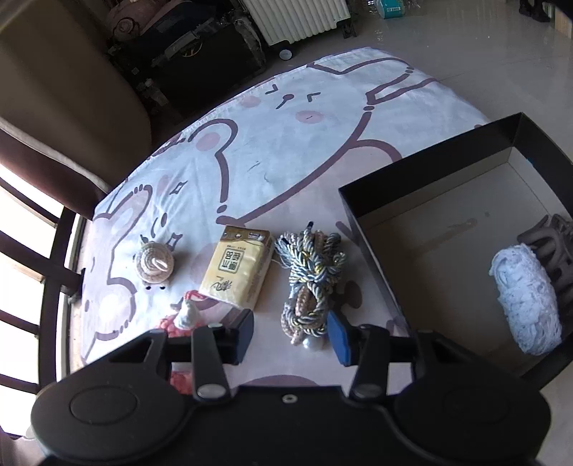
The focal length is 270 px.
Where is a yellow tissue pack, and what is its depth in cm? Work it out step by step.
Location: (239, 262)
Opposite edges: (225, 301), (252, 229)
Size in pixels = √((252 − 225)² + (301 − 229)²) = 77 px
Physical size ≈ 7.2 cm
Distance from the camera = focal length × physical size ÷ size in pixels = 270 × 7.2 ÷ 77 = 25.2 cm
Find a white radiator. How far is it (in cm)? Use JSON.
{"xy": [281, 20], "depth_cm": 70.3}
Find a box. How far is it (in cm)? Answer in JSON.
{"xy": [430, 219], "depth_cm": 21.4}
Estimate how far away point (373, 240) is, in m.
0.225
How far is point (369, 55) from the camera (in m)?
0.368
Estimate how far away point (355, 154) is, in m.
0.279
